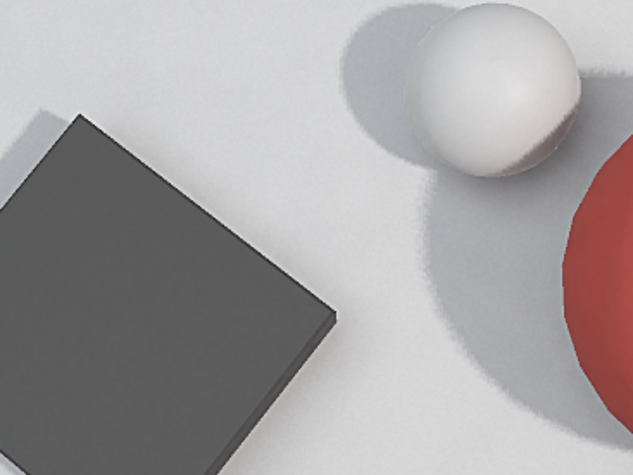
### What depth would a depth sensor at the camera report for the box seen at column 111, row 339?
Looks like 321 mm.

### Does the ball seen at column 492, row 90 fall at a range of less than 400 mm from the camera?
yes

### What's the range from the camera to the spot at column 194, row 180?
Around 349 mm.

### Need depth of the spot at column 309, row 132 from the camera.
It's 350 mm away.

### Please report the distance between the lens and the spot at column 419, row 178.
Depth: 348 mm.

